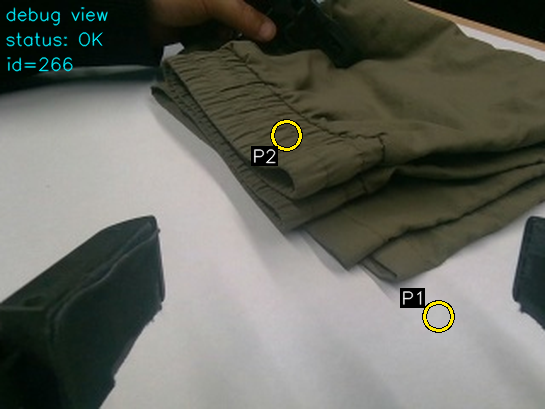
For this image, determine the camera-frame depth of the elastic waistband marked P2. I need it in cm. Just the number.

20.2

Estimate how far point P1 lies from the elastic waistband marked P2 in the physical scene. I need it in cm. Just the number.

11.7

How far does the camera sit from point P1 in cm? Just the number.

15.5

